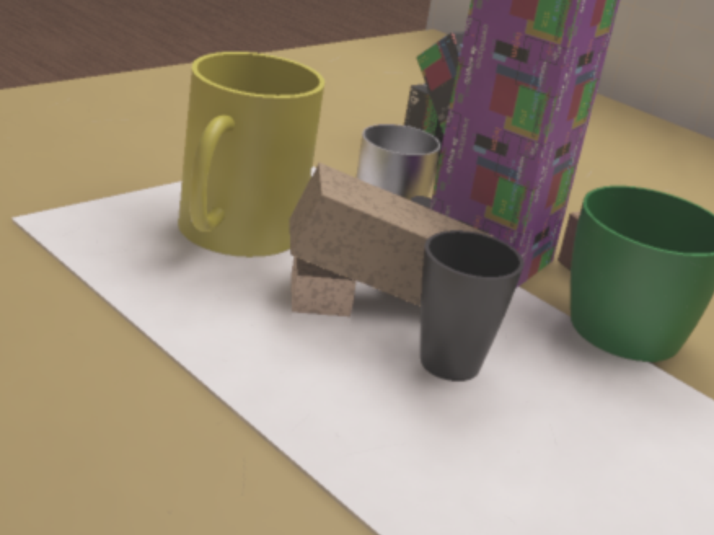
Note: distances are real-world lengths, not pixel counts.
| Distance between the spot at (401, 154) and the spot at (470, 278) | 0.218 m |
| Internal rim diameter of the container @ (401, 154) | 0.056 m |
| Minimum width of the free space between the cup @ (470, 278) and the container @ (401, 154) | 0.165 m |
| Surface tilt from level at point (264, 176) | 90° |
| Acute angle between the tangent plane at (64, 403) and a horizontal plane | 0° |
